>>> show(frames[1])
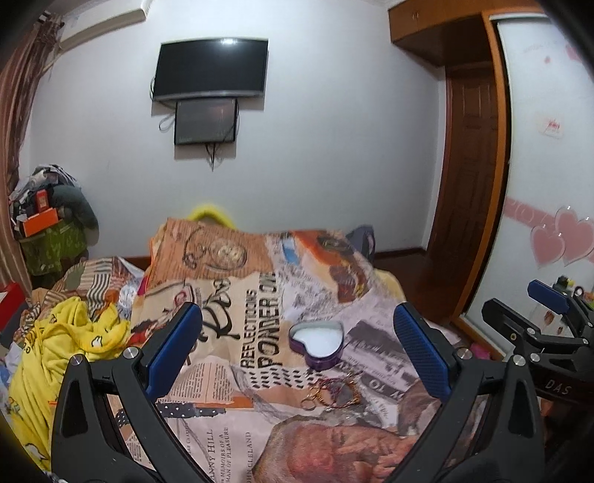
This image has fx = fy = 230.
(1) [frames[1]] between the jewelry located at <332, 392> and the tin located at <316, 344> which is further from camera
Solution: the tin
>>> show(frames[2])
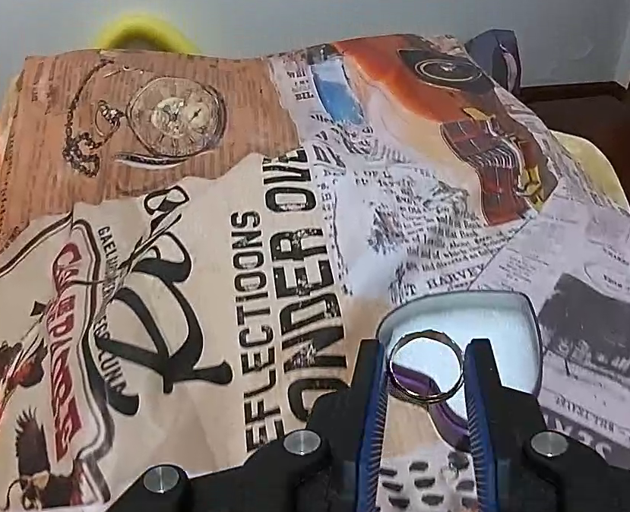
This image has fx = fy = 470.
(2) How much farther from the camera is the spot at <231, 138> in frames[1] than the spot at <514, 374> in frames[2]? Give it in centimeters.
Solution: 102 centimetres
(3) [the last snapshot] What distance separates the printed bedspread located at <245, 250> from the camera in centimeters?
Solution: 34 centimetres
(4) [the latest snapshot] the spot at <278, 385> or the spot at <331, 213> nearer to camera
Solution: the spot at <278, 385>
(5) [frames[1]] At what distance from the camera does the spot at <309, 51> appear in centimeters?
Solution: 121 centimetres
